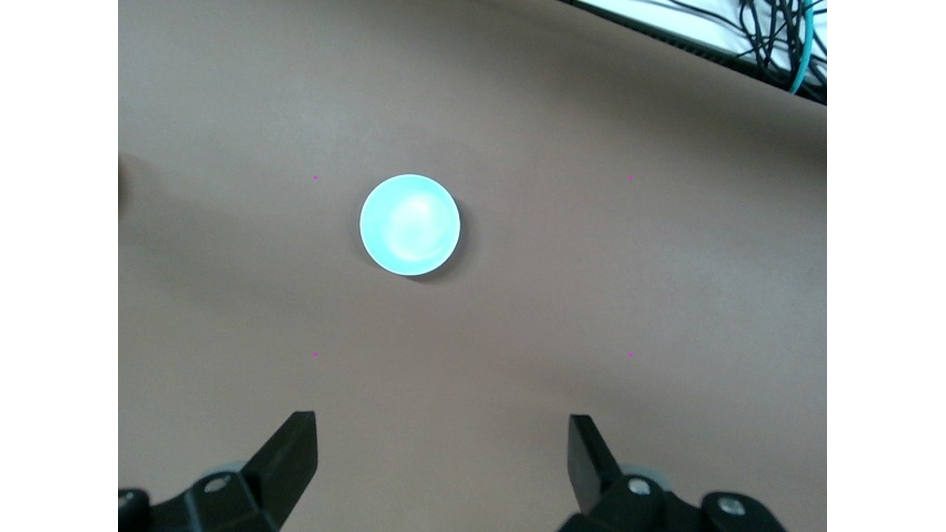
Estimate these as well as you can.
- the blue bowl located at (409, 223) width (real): 124 mm
